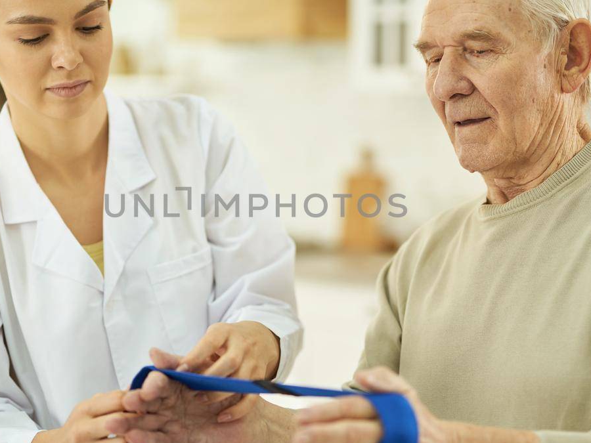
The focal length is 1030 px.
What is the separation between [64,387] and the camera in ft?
4.60

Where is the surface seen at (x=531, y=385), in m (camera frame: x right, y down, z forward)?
(0.26, 0.18, 1.17)

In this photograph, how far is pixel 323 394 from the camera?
1.05 meters

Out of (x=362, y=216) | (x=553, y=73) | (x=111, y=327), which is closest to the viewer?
(x=553, y=73)

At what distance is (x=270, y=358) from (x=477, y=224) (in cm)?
33

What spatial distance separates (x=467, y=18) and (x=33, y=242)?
2.20 ft

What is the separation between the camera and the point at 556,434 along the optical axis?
97 centimetres

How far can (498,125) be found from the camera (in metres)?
1.21

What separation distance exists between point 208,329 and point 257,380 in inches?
5.8

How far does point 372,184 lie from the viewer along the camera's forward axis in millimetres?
4433

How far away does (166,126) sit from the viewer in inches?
61.9

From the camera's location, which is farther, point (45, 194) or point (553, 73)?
point (45, 194)

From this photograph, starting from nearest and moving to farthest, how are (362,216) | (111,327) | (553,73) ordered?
1. (553,73)
2. (111,327)
3. (362,216)

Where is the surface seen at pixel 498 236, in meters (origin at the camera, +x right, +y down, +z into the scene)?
(0.25, 0.02, 1.27)

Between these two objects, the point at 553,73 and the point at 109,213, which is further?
the point at 109,213

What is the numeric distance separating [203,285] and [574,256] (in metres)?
0.57

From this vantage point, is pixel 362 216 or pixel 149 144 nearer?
pixel 149 144

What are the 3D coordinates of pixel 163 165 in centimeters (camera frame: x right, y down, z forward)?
(-20, -8, 154)

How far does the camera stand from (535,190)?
1253 mm

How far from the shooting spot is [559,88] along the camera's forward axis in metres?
1.22

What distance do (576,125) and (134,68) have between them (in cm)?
408

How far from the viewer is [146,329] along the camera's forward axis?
4.78 ft

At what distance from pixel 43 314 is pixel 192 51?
3858 mm
